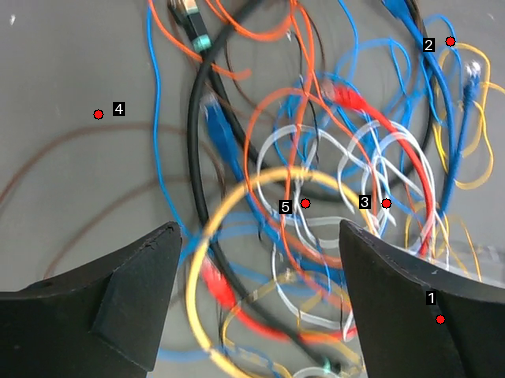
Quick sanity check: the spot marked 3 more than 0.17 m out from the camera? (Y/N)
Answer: Y
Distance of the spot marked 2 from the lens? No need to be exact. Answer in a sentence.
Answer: It's roughly 0.31 m from the lens.
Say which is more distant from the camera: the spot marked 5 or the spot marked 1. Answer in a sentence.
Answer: My answer is the spot marked 5.
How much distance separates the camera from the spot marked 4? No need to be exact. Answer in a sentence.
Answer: I'd estimate 0.18 m.
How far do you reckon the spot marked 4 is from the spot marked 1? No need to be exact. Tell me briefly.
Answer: Around 0.19 m.
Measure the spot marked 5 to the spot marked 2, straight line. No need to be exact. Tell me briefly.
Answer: Just about 0.24 m.
